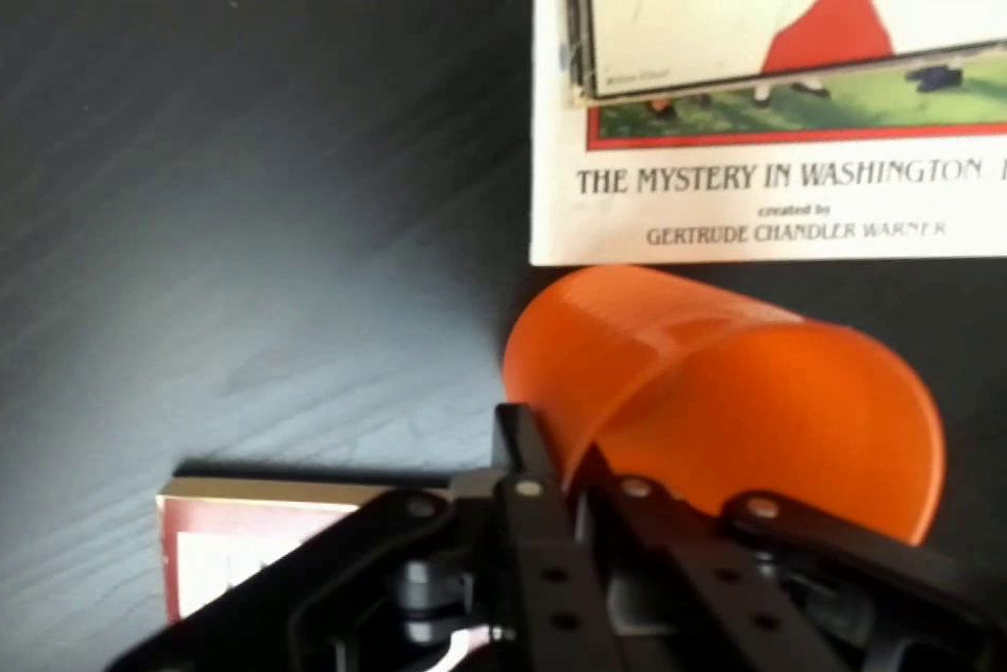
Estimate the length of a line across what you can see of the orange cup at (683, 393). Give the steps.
True size: about 10.1 cm
Edge pixels: (504, 360), (944, 441)
Size in the image = sqrt((944 - 504)^2 + (441 - 360)^2) = 447 px
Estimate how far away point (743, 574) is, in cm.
9.7
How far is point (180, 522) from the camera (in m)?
0.236
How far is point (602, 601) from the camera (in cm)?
9.3
